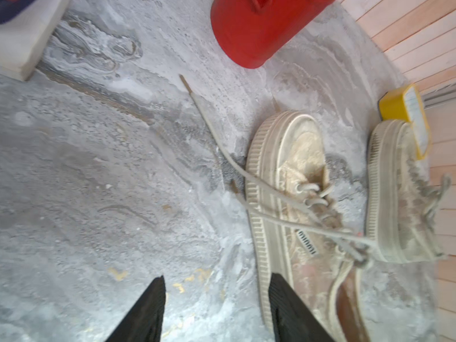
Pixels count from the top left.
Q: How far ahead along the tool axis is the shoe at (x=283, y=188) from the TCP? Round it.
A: About 10 centimetres along the axis.
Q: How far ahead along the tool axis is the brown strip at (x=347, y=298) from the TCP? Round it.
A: About 5 centimetres along the axis.
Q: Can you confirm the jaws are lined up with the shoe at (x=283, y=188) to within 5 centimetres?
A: no
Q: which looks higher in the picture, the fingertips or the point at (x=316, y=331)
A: The fingertips are higher in the picture.
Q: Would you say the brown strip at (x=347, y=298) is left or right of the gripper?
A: right
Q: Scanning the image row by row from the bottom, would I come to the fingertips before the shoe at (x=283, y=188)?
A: Yes.
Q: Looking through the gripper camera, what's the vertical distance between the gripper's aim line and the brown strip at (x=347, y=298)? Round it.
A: Looks like 9 centimetres down.
